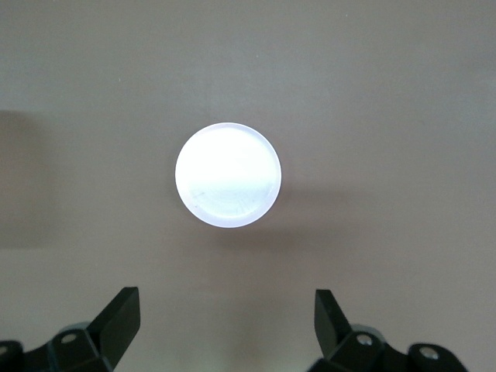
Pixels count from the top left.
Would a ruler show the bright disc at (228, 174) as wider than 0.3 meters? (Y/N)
N.
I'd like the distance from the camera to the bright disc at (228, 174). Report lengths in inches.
21 inches.
